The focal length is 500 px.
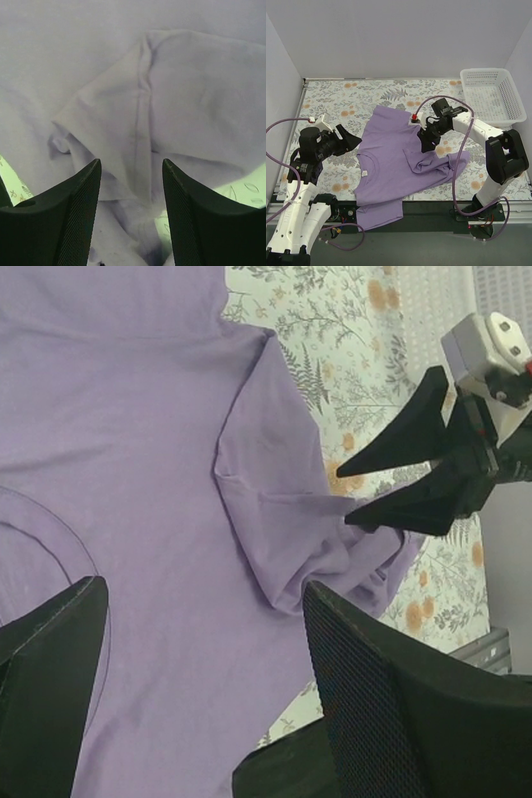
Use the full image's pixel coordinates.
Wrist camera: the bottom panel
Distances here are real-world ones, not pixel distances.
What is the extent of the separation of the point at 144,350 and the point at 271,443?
14.7cm

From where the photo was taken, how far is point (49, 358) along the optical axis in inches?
12.53

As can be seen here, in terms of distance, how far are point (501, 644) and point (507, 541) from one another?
0.166m

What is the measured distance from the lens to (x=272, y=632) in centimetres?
46.2

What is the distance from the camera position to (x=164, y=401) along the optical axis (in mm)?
388

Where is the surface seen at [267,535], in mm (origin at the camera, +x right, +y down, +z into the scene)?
(0, 3, 444)

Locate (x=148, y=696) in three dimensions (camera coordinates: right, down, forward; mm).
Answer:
(-87, 121, 362)

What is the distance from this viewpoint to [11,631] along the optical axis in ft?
0.310

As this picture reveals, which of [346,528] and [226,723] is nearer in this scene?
[226,723]

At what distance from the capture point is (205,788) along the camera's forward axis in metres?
0.379

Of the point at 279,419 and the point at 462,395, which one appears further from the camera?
the point at 279,419

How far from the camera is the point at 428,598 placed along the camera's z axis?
2.237 ft

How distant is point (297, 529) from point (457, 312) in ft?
1.795

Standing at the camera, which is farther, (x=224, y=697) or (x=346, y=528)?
(x=346, y=528)

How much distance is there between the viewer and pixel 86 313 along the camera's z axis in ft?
1.119

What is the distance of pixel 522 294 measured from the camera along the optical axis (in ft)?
2.524

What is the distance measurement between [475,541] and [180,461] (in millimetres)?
564
